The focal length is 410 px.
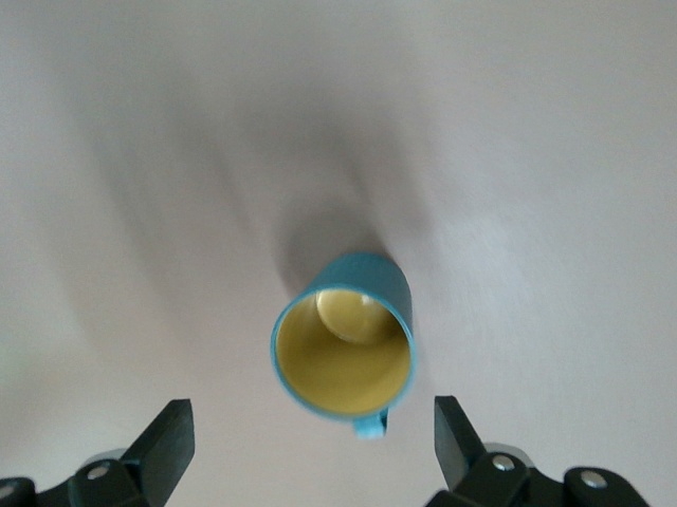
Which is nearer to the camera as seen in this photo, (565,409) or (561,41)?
(561,41)

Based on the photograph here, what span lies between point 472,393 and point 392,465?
0.091 metres

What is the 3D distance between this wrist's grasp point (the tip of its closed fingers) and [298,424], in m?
0.195

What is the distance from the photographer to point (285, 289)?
1.036 ft

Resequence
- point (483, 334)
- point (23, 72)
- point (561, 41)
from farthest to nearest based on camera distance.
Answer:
point (23, 72) > point (483, 334) > point (561, 41)

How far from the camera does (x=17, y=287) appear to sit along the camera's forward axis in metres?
0.362

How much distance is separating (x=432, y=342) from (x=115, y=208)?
0.887 feet

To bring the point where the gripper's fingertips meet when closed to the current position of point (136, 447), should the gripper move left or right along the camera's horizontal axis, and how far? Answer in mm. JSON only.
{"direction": "left", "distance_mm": 47}

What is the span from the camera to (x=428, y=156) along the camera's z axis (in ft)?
0.907

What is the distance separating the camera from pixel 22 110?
1.064 ft

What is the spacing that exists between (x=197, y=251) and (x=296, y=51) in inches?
6.55

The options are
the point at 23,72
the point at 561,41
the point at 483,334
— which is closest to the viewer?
the point at 561,41

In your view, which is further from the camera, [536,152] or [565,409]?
[565,409]

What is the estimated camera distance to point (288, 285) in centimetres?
31.4

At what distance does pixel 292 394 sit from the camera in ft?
0.758

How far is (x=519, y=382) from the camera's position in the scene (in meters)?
0.298

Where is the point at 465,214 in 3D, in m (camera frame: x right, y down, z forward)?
(0.085, -0.028, 0.280)

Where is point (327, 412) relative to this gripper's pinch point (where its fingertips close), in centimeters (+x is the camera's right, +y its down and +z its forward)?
(0.3, 2.8, 6.5)

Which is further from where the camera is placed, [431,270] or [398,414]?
[398,414]

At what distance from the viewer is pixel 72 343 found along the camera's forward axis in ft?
1.195

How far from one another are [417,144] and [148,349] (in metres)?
0.278

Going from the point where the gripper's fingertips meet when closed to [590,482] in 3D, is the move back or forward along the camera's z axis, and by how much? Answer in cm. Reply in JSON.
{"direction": "back", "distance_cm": 7.0}

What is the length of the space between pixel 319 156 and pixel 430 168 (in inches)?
3.03

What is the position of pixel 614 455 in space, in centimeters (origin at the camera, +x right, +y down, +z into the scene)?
(20.0, 14.7, 29.7)

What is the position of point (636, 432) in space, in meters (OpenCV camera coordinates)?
(0.211, 0.127, 0.290)

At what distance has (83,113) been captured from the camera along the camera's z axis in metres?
0.316

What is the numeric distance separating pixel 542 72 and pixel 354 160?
5.10 inches
